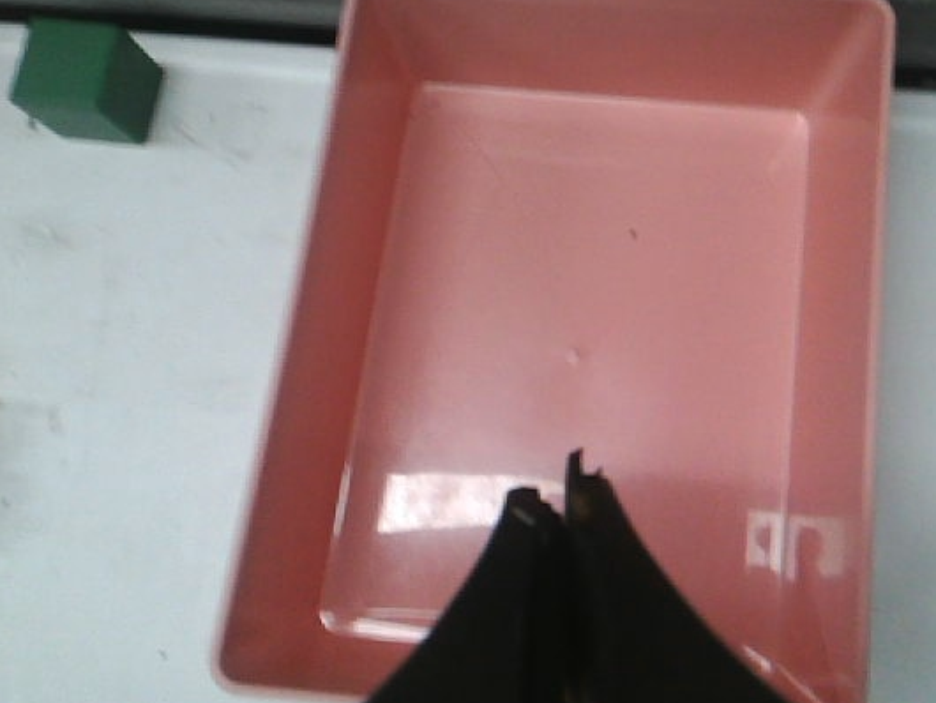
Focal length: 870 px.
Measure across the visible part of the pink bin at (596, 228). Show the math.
Actual size ≈ 23.4 cm
Edge pixels: (293, 315), (875, 366)
Size in pixels = √((875 - 293)² + (366 - 315)²) = 584 px
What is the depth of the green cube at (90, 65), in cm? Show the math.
Actual size ≈ 6.3 cm
Edge pixels: (73, 136), (101, 23)
Size in pixels = √((101 - 73)² + (136 - 23)²) = 116 px
Depth = focal length × actual size / size in pixels = 870 × 6.3 / 116 = 47.2 cm
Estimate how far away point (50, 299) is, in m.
0.47
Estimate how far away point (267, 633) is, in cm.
35.7
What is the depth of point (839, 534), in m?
0.35
